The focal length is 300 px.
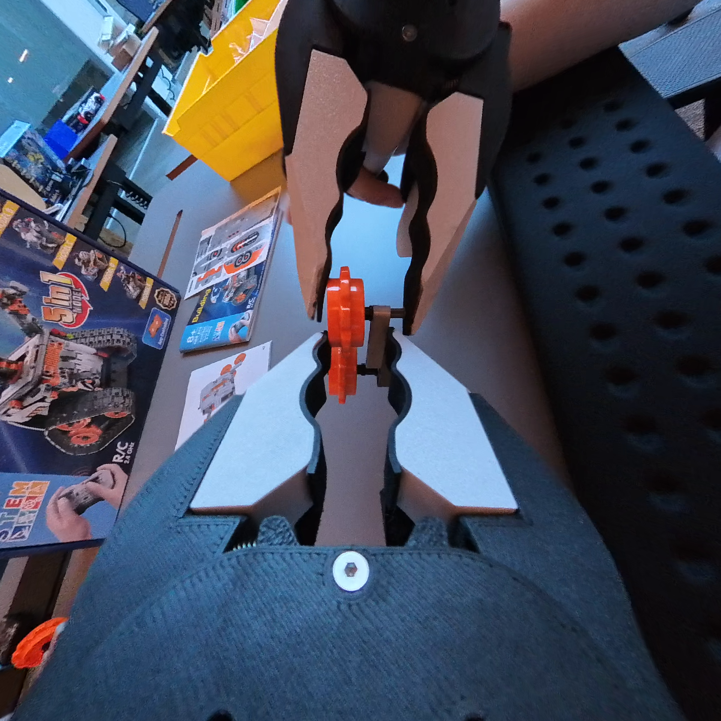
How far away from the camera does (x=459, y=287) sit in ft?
0.71

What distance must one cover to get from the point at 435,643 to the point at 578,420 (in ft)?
0.42

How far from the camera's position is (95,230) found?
160.6 cm

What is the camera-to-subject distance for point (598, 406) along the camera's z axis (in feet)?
0.43

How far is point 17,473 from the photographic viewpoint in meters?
0.27

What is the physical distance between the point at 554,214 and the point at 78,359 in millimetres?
441

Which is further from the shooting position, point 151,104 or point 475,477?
point 151,104

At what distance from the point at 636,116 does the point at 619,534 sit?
0.728ft

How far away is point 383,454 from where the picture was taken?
0.656 ft

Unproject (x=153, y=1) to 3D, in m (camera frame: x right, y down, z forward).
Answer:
(-2.332, -4.033, 3.400)

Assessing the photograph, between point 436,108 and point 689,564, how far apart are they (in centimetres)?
19.3

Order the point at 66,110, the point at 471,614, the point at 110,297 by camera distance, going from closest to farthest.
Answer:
the point at 471,614, the point at 110,297, the point at 66,110

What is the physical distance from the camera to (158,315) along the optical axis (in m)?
0.40

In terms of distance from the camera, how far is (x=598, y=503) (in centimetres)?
12.5

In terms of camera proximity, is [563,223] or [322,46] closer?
[322,46]

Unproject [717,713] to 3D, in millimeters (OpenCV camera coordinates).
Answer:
(109, 108, 92)

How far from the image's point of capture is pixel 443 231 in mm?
127

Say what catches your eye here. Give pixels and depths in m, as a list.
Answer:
- grey beam (376, 343): 0.140 m
- printed sheet (222, 386): 0.312 m
- blue toy kit box (78, 351): 0.321 m
- black perforated panel (624, 273): 0.145 m
- yellow bin (230, 101): 0.389 m
